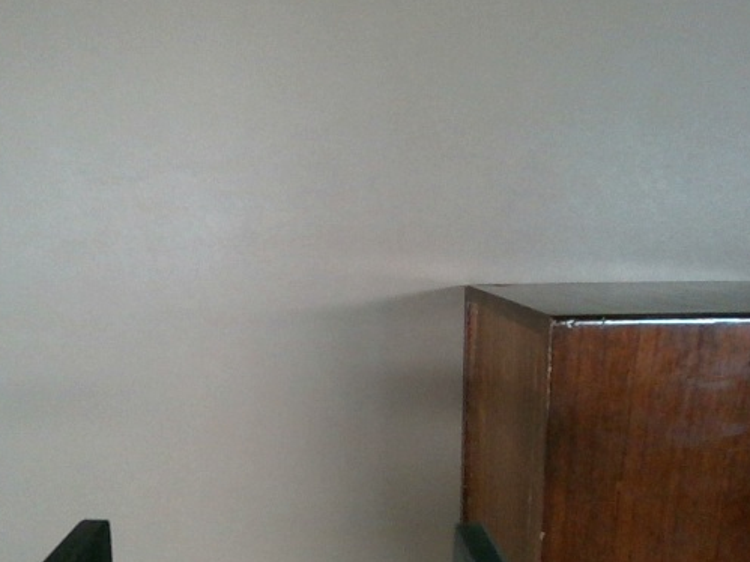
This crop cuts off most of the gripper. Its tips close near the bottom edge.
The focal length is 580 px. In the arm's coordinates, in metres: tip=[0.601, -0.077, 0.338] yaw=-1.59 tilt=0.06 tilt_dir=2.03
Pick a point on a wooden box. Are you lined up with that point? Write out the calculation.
Wooden box: at (645, 463)
Where the gripper would land: (329, 359)
Gap right in the picture ≈ 0.166 m
Gap up in the picture ≈ -0.021 m
Picture right, in the arm's axes = (cos(yaw), sin(yaw)) = (cos(-1.59), sin(-1.59)) = (-0.019, -1.000)
Picture up, in the arm's axes = (-sin(yaw), cos(yaw)) = (1.000, -0.019)
Move = gap right × picture right + gap up × picture up = 0.166 × (-0.019, -1.000) + (-0.021) × (1.000, -0.019) = (-0.024, -0.166) m
New position = tip + move = (0.601, -0.077) + (-0.024, -0.166) = (0.577, -0.243) m
Length of the move = √((-0.024)² + (-0.166)²) = 0.168 m
Lined up (within 0.02 m)? 0.168 ≥ 0.02, so no
